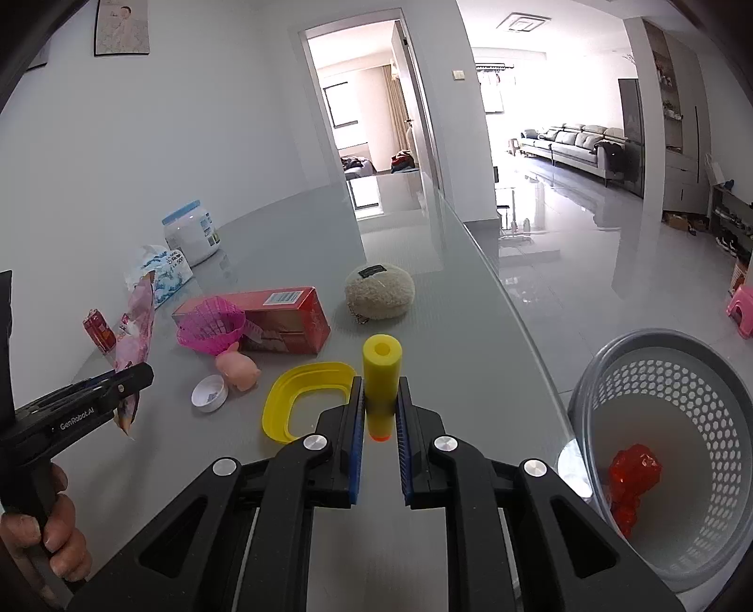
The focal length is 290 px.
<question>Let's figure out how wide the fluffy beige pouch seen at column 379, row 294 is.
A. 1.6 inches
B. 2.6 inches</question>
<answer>B</answer>
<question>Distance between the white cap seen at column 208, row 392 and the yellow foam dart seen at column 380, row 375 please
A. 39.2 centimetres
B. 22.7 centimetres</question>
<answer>B</answer>
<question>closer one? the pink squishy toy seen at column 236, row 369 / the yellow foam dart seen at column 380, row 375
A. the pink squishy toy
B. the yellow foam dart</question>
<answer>B</answer>
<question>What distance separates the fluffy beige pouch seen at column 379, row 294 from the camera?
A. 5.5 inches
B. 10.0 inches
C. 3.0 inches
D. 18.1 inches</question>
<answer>B</answer>
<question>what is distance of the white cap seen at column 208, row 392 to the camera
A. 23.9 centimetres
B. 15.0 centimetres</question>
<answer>A</answer>
